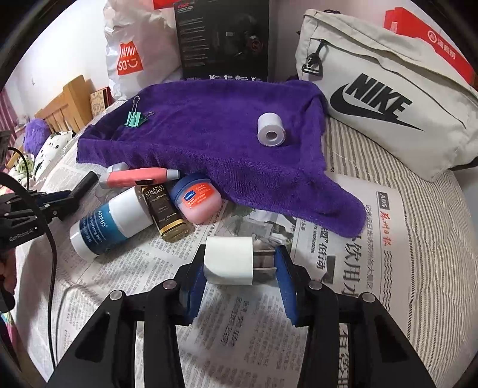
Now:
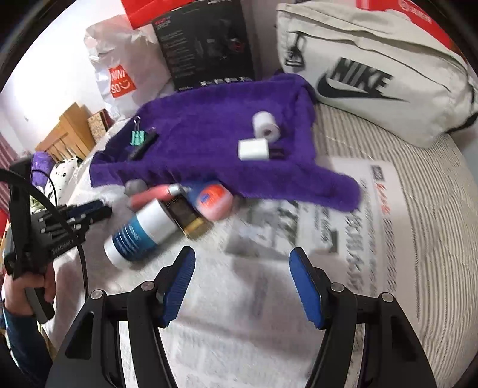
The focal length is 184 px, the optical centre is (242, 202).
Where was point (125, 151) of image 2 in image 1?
[117, 131]
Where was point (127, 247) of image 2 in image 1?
[92, 236]
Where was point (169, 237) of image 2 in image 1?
[141, 233]
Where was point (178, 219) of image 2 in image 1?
[155, 214]
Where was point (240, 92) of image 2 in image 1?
[249, 91]
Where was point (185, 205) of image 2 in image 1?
[165, 200]
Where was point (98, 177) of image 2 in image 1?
[84, 153]
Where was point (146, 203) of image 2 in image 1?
[124, 190]
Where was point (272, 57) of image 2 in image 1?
[288, 65]
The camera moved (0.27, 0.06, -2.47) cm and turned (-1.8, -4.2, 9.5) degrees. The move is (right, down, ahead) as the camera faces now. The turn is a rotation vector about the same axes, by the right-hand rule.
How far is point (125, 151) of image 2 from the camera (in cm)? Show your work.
Same point in image 1: (117, 131)
Lens distortion: too large to triangulate
Depth ≈ 27.8 cm
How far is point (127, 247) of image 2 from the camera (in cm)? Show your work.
Same point in image 1: (92, 236)
Lens distortion: too large to triangulate
Depth ≈ 14.2 cm
